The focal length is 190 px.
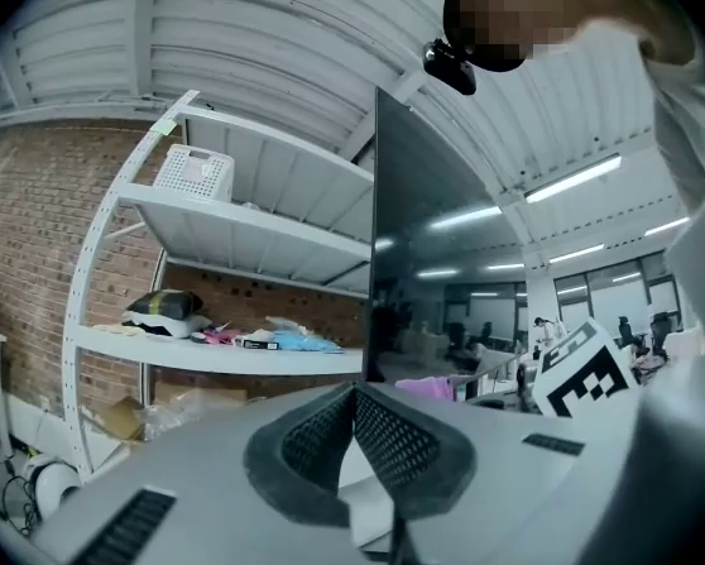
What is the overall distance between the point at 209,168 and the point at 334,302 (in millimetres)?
1055

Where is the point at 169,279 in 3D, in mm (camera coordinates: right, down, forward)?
(-978, -21, 786)

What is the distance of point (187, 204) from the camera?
0.413m

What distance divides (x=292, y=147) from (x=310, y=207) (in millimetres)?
453

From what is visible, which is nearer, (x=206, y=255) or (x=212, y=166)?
(x=212, y=166)

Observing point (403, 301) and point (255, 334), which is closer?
point (403, 301)

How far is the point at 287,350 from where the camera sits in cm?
66.9

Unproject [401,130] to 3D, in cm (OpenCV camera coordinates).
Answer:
(10.8, -33.5, 35.3)

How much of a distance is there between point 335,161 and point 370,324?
31.25 inches

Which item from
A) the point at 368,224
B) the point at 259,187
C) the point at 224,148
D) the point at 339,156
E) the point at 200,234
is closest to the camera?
the point at 200,234

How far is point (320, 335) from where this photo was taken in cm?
122.5

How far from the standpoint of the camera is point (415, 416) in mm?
62

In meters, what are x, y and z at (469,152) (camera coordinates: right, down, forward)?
(1.192, -1.334, 1.568)

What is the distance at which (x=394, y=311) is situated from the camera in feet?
0.852

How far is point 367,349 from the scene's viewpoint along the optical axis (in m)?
0.230

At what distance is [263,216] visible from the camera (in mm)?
531

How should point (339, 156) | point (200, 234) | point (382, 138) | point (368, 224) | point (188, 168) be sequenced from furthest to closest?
point (339, 156)
point (368, 224)
point (200, 234)
point (188, 168)
point (382, 138)

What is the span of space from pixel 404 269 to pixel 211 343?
683 mm

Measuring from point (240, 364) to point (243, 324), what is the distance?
653 mm

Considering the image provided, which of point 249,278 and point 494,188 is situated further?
point 494,188

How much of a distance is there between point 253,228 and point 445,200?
1.736 ft

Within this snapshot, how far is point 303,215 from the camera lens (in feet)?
3.932

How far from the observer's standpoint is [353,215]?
1183 mm
